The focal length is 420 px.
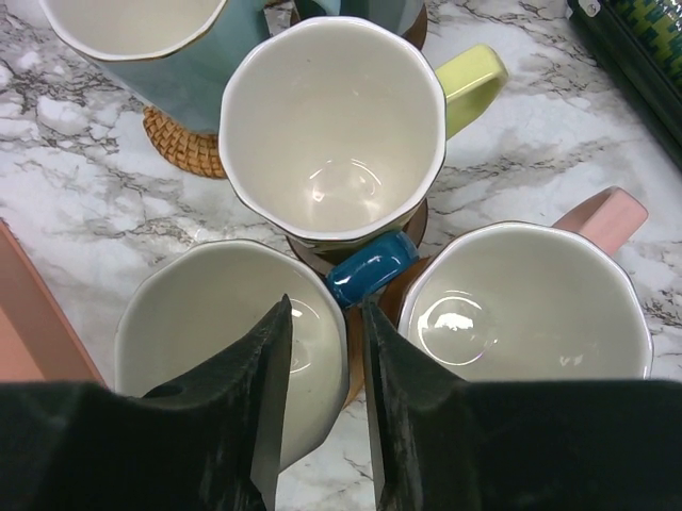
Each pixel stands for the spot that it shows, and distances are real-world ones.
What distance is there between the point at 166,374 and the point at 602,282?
162mm

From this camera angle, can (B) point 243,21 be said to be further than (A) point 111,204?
No

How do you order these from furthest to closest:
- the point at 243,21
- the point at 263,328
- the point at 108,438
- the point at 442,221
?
the point at 442,221
the point at 243,21
the point at 263,328
the point at 108,438

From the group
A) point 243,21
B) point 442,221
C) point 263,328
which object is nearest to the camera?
point 263,328

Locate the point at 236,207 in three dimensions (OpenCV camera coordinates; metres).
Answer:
(-0.069, -0.033, 0.270)

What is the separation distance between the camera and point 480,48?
0.527 feet

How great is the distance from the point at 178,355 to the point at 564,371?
152 millimetres

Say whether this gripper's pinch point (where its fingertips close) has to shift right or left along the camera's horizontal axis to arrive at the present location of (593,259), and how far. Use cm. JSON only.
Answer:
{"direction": "right", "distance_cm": 9.1}

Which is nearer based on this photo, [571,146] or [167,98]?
[167,98]

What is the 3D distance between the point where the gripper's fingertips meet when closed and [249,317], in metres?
0.045

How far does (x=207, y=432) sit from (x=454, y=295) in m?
0.197

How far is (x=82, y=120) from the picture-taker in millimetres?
281

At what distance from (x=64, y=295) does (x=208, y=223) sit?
4.16 inches

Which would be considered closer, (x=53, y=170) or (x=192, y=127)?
(x=192, y=127)

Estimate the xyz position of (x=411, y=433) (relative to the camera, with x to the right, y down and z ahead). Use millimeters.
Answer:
(10, 26, 61)

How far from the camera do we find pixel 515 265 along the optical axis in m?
0.164

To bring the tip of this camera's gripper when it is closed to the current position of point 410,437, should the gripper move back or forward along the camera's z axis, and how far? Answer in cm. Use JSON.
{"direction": "back", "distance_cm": 8.8}

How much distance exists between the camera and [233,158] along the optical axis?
15.0cm

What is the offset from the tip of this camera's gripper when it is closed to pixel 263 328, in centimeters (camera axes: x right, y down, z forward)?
(-1.7, 0.1, -2.7)

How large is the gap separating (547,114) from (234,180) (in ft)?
0.708

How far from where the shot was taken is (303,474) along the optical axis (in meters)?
0.251

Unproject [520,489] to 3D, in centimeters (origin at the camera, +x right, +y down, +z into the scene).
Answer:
(1.4, 1.8, 3.2)

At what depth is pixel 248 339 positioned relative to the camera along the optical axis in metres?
0.111

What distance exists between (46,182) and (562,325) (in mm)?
318

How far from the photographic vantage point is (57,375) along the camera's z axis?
0.776 ft

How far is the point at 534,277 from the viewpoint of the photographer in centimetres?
16.4

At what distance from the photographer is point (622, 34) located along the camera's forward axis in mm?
234
